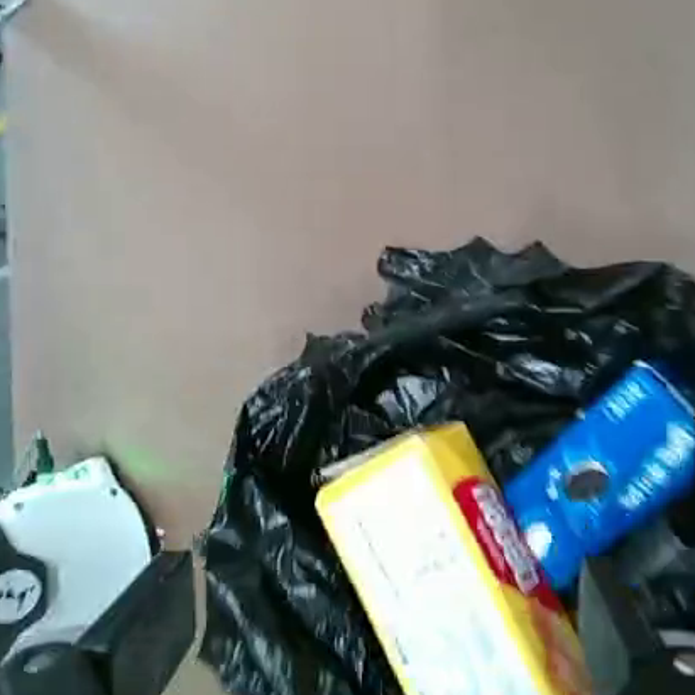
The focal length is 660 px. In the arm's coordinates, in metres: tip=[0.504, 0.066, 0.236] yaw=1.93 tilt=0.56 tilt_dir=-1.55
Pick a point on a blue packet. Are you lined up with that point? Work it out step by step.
Blue packet: pixel (609, 467)
Where the gripper would land: (606, 472)
Offset right in the image ≈ 0.001 m
Offset up in the image ≈ 0.003 m
Image right, in the arm's axes = (cos(yaw), sin(yaw)) = (cos(1.93), sin(1.93)) = (-0.352, 0.936)
Image up, in the arm's axes = (-sin(yaw), cos(yaw)) = (-0.936, -0.352)
Move = offset right × image right + offset up × image up = 0.001 × (-0.352, 0.936) + 0.003 × (-0.936, -0.352) = (-0.003, 0.000) m
Goal = tip + move = (0.504, 0.066) + (-0.003, 0.000) = (0.501, 0.066) m
Distance to move = √((-0.003)² + 0.000²) = 0.003 m
Lined up (within 0.02 m)? 0.003 < 0.02, so yes
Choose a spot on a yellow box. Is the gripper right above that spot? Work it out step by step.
Yellow box: pixel (447, 592)
Where the gripper would land: (606, 472)
Offset right in the image ≈ -0.073 m
Offset up in the image ≈ -0.060 m
Image right, in the arm's axes = (cos(yaw), sin(yaw)) = (cos(1.93), sin(1.93)) = (-0.352, 0.936)
Image up, in the arm's axes = (-sin(yaw), cos(yaw)) = (-0.936, -0.352)
Move = offset right × image right + offset up × image up = -0.073 × (-0.352, 0.936) + (-0.060) × (-0.936, -0.352) = (0.082, -0.047) m
Goal = tip + move = (0.504, 0.066) + (0.082, -0.047) = (0.586, 0.019) m
Distance to move = √(0.082² + (-0.047)²) = 0.095 m
Lined up (within 0.02 m)? 0.095 ≥ 0.02, so no
